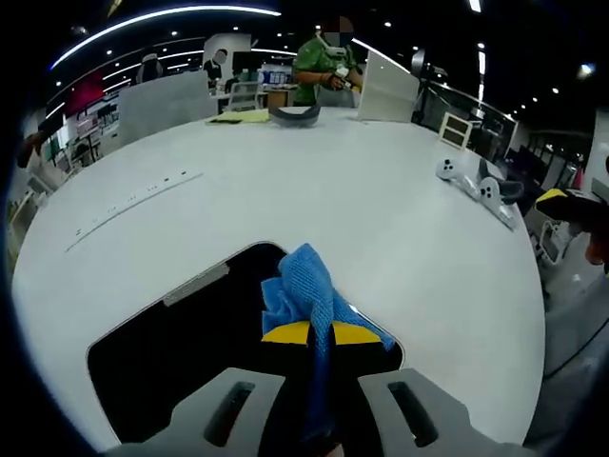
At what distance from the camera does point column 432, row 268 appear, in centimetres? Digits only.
18.7
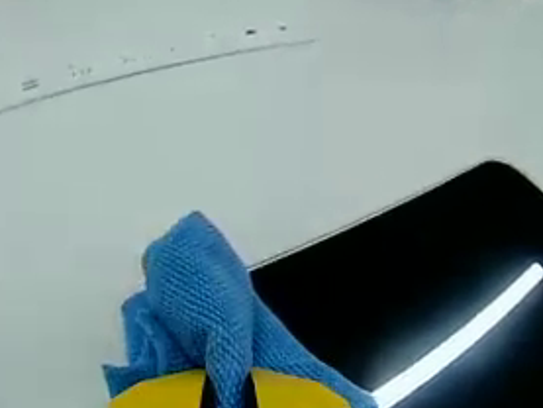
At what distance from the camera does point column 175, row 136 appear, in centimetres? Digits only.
23.7
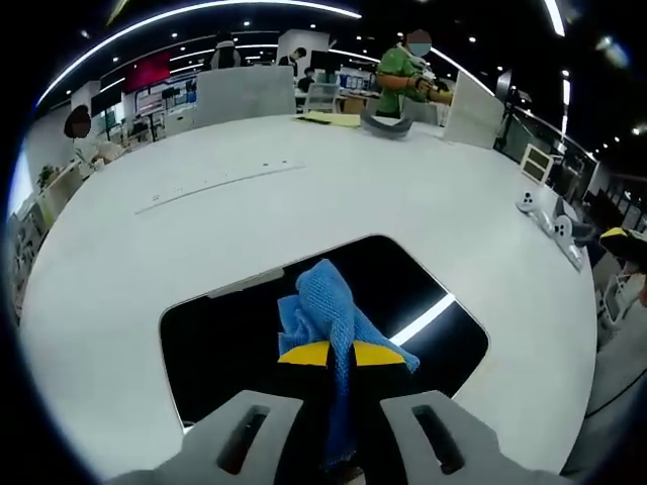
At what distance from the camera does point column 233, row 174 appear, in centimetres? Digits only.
30.7
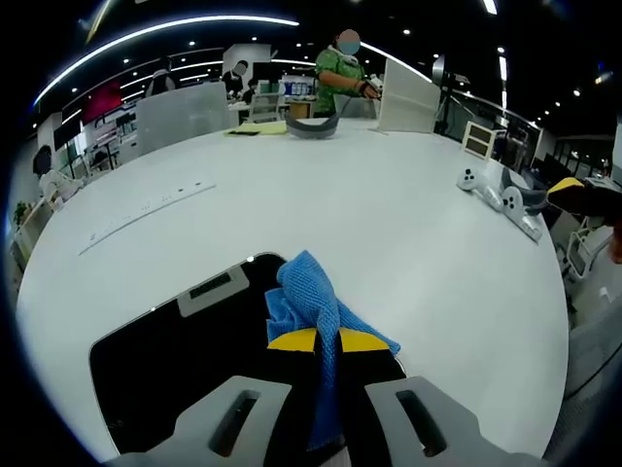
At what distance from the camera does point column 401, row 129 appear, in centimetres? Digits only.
91.4
